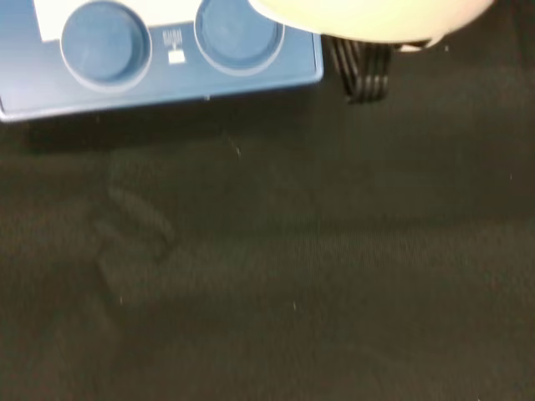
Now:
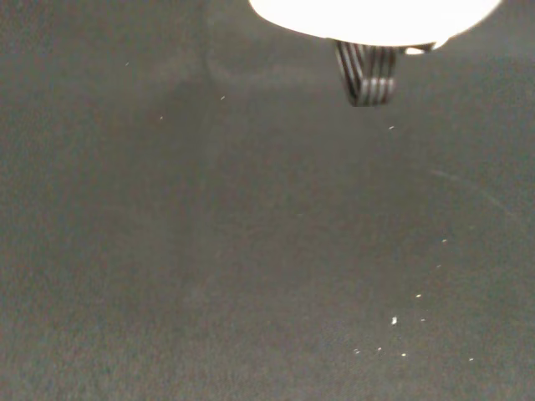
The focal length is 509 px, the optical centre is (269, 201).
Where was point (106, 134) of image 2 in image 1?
[1, 354]
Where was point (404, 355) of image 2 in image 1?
out of view
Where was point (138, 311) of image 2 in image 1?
out of view
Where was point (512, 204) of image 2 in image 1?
[419, 367]
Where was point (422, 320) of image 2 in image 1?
out of view
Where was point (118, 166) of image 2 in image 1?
[15, 386]
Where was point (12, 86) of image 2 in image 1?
out of view
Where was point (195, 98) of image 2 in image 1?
[87, 302]
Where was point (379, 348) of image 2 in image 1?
out of view
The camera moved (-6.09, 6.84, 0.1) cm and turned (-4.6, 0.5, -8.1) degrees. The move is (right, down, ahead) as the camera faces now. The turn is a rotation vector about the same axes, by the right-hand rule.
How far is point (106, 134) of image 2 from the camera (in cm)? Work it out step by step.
Same point in image 1: (1, 354)
Lens distortion: small
With the camera's turn undone = (1, 354) rotated by (4.6, -0.5, 8.1) degrees = (-16, 272)
Parallax in y = 272 − 134 = 138 px
Pixels from centre = 272 − 201 = 71 px
Depth = (focal length × move down − pixels from centre × move ahead) ÷ parallax = (509 × 6.84 − 71 × 0.1) ÷ 138 = (3481.56 − 7.1) ÷ 138 = 3474.46 ÷ 138 = 25.2 cm
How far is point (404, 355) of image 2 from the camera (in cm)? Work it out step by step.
Same point in image 1: out of view, so can't triangulate
Depth by eye ≈ 24.9 cm
